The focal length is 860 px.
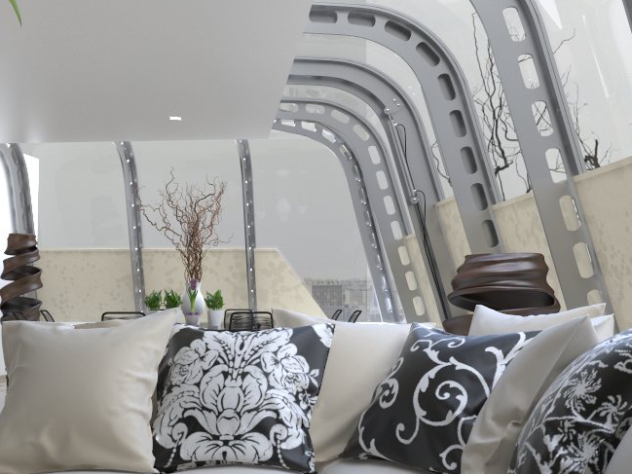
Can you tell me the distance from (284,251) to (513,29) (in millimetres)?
6557

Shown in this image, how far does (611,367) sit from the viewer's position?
171 cm

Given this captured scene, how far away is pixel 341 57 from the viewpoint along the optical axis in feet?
26.3

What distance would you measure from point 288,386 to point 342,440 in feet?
0.91

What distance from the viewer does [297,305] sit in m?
11.7

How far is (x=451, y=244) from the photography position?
26.1ft

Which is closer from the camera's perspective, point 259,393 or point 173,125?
point 259,393

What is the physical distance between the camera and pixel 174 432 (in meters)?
2.62

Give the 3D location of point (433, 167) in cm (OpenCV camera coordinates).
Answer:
(111, -65, 808)

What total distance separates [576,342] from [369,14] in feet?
16.5

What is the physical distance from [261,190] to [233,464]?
9037 mm

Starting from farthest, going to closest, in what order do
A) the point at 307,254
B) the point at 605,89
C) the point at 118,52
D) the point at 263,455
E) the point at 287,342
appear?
1. the point at 307,254
2. the point at 118,52
3. the point at 605,89
4. the point at 287,342
5. the point at 263,455

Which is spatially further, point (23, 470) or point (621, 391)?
point (23, 470)

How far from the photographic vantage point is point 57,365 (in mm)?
2653

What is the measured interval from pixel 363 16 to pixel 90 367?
4.74m

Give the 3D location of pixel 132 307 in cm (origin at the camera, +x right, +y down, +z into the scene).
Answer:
(-251, 97, 1201)

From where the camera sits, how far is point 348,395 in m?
2.79

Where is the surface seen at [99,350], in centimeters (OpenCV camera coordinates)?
(-66, 35, 268)

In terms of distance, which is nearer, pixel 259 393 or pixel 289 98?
pixel 259 393

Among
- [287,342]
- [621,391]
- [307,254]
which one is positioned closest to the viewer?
[621,391]

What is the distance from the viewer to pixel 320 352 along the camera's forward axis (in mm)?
2819

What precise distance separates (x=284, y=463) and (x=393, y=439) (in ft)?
1.07

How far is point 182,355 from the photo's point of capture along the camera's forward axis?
2.78 m
